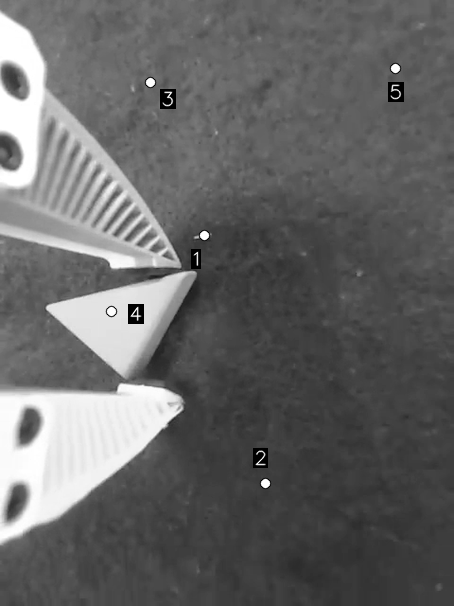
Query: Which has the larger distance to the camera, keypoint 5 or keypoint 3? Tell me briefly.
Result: Keypoint 3 is deeper.
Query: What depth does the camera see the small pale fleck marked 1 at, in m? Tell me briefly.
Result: The depth is 0.110 metres.
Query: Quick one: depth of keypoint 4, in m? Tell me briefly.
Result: Roughly 0.113 metres.
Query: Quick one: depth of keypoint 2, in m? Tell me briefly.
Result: I'd say 0.103 metres.
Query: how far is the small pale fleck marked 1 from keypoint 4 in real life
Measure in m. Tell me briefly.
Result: Somewhere around 0.032 metres.
